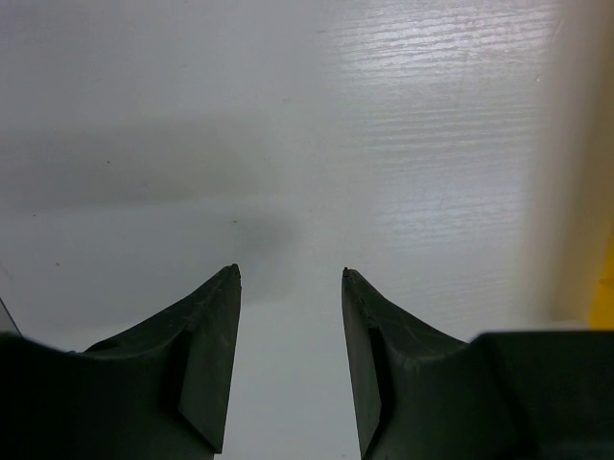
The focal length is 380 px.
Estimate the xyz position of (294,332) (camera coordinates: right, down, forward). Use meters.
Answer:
(-0.010, 0.060, 0.223)

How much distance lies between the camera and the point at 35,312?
0.657ft

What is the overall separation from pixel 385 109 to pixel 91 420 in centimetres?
16.0

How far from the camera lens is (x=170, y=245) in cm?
19.1

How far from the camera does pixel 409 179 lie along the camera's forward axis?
18.9 centimetres

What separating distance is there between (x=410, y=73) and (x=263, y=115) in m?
0.07

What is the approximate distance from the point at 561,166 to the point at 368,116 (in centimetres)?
10.8

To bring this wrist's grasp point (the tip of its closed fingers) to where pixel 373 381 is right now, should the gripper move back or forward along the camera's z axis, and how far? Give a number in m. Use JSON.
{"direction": "back", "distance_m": 0.069}

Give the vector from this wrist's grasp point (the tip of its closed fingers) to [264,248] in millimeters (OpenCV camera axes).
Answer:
(-18, -9, 48)

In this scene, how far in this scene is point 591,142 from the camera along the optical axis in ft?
0.62

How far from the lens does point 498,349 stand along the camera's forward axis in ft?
0.12

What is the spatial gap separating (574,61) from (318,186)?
131 mm

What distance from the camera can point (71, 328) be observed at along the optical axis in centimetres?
20.7

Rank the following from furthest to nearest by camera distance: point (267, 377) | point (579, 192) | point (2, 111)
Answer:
point (267, 377), point (579, 192), point (2, 111)

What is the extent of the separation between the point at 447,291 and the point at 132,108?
191 mm

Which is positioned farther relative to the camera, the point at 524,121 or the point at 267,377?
the point at 267,377

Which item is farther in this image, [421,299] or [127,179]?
[421,299]

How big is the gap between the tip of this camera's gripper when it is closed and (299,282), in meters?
0.06

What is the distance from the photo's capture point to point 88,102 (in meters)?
0.16

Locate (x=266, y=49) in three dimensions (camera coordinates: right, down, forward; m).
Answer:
(-0.019, -0.076, 0.157)

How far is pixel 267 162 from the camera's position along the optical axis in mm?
178

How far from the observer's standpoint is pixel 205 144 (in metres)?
0.17

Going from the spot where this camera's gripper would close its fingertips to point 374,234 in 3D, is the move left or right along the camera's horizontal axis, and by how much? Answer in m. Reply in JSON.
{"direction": "right", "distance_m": 0.041}

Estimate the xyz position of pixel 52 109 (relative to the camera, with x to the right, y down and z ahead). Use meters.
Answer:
(-0.110, -0.051, 0.158)

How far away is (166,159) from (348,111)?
0.283ft

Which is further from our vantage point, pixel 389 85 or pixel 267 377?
pixel 267 377

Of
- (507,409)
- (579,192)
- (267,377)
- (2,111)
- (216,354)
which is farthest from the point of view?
(267,377)
